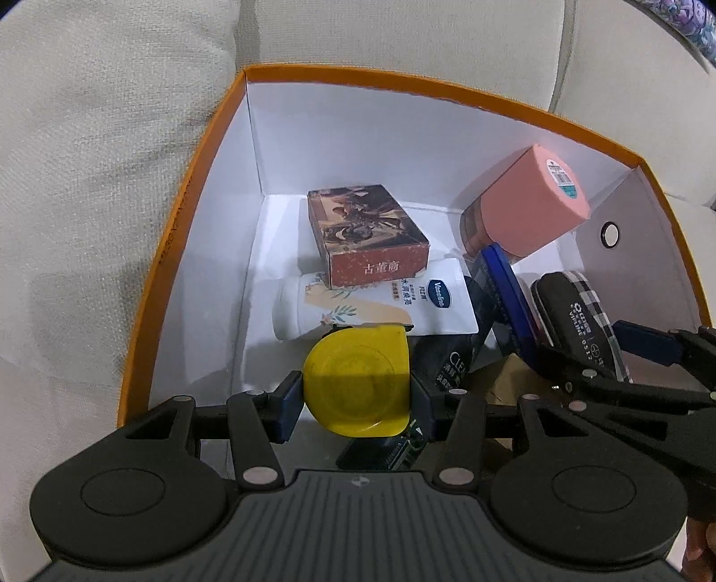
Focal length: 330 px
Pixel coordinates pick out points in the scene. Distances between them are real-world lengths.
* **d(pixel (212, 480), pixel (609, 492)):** 3.2 inches
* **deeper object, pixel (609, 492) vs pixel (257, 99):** pixel (257, 99)
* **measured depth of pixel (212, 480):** 2.2 inches
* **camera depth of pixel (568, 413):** 3.1 inches
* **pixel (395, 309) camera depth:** 7.0 inches
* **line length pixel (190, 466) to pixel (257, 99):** 7.3 inches
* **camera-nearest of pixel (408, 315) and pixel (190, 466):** pixel (190, 466)
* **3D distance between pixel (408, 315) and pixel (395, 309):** 0.3 inches
